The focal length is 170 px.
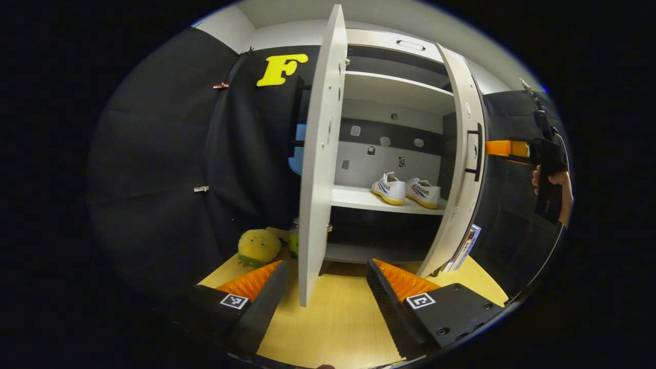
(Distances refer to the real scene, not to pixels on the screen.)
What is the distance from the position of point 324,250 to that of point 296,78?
3.051ft

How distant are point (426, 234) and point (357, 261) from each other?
0.39 m

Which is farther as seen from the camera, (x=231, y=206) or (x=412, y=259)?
(x=231, y=206)

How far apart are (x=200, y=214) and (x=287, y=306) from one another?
755mm

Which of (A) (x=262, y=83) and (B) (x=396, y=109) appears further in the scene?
(A) (x=262, y=83)

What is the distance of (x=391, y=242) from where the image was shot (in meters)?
0.55

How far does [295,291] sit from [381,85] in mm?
825

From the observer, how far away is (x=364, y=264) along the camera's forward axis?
58.1cm

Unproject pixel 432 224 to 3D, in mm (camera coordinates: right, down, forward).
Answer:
(480, 201, 617)

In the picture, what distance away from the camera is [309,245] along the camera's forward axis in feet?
0.70

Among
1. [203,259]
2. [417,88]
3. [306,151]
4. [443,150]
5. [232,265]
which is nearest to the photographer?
[306,151]

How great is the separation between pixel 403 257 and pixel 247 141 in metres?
0.93

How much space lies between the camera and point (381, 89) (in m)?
0.48

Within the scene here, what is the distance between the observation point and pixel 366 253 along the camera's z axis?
0.48 meters

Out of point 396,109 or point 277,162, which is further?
point 277,162

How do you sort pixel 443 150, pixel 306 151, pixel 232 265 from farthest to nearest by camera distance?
pixel 443 150 > pixel 232 265 > pixel 306 151

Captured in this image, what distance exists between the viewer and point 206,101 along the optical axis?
1.998ft

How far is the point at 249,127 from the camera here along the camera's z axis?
2.513ft

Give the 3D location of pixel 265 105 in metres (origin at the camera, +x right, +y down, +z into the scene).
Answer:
(-0.334, -0.491, 0.743)

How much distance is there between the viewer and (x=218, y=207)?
0.84 meters

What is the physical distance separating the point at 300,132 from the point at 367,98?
1.203 feet

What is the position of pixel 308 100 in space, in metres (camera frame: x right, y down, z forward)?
(-0.098, -0.489, 0.728)

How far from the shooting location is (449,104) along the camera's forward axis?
424 mm
